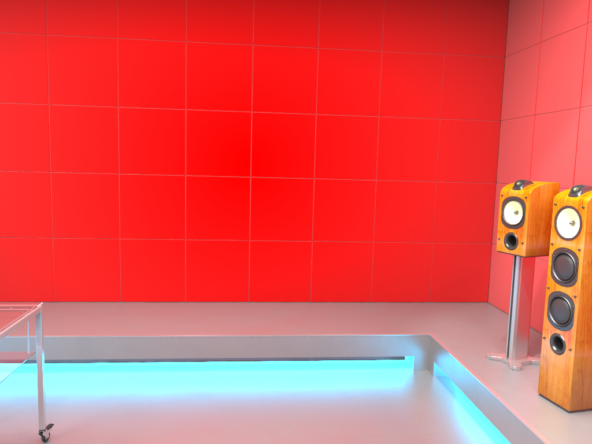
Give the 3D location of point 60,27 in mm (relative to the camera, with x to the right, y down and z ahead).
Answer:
(-1721, -1421, 3745)

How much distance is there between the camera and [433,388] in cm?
319

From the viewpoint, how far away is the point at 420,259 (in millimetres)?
4204

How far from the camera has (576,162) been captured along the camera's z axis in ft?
10.4

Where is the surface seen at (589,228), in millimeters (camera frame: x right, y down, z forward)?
(1302, 29, 2275)

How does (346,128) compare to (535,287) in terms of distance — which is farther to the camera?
(346,128)

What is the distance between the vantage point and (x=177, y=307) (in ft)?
12.8

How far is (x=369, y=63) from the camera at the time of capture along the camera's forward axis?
3983 millimetres

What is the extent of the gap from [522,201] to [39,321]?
253cm

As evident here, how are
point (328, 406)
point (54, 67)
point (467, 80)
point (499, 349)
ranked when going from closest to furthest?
point (328, 406) → point (499, 349) → point (54, 67) → point (467, 80)

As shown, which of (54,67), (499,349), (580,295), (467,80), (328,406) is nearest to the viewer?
(580,295)

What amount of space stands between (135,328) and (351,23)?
2730mm

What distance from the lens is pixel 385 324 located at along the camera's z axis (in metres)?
3.64

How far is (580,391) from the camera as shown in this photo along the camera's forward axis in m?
2.37

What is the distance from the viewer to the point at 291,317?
3743 millimetres

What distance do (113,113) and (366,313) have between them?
2428mm

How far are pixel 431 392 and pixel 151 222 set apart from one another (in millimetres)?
2361

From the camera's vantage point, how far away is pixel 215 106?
3909 millimetres

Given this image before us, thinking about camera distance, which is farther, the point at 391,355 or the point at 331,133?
the point at 331,133

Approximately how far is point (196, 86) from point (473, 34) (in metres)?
2.20

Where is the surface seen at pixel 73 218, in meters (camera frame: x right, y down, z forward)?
(-1.70, -0.02, 3.91)

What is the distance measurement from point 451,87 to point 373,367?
7.37 ft

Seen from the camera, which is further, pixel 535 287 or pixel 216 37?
pixel 216 37
